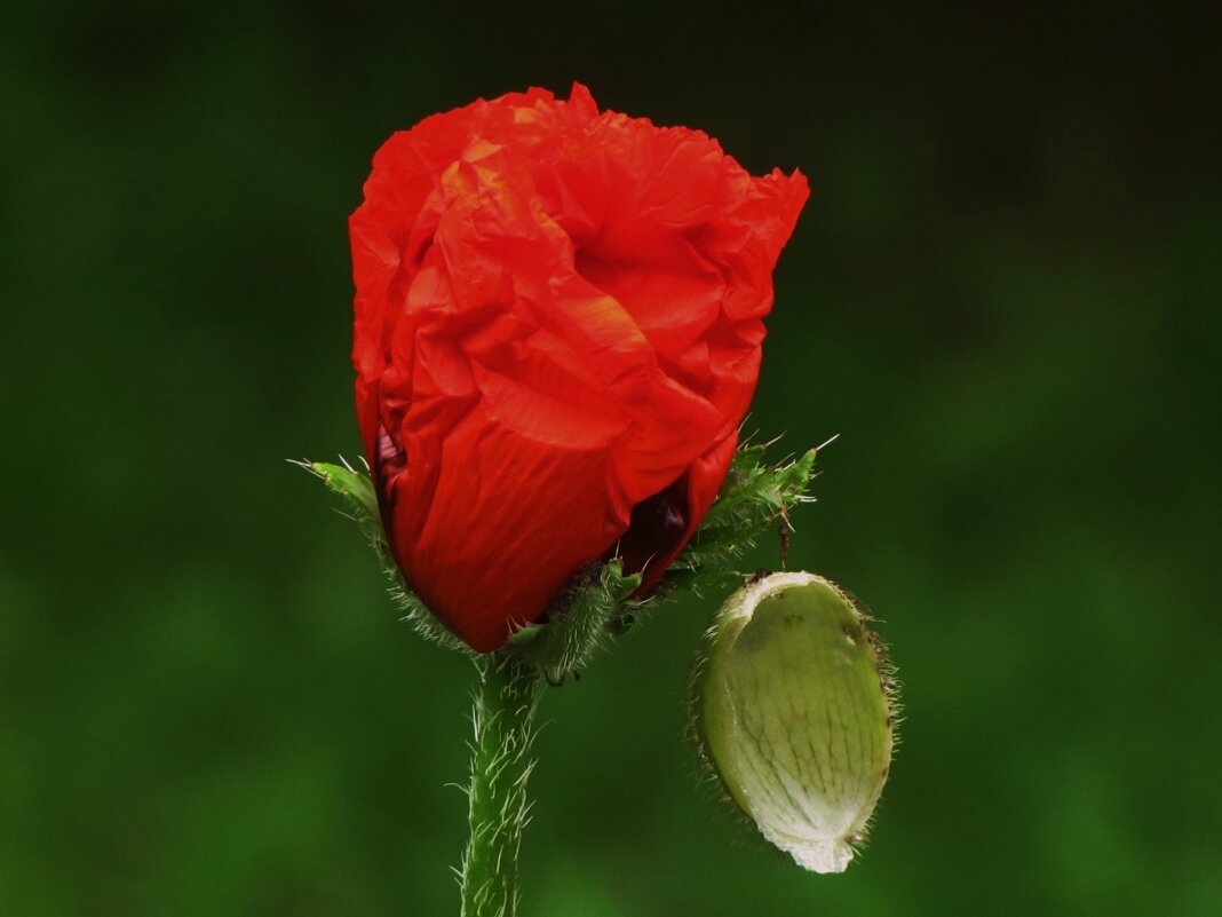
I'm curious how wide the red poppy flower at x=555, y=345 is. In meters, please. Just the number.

0.044

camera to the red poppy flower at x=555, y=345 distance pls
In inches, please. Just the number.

12.7

